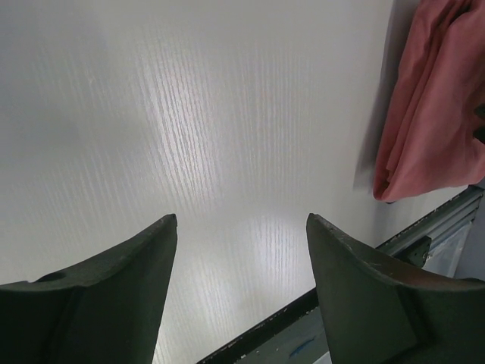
Measure the sideways offset of the salmon t-shirt at 432,114 from the jaws. Give it in cm. Format: JSON Positive means right. Answer: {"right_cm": 20.0}
What's the forward offset of the salmon t-shirt at 432,114 from the fingertips along the tool axis, in cm? Format: JSON Answer: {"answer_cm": 16.4}
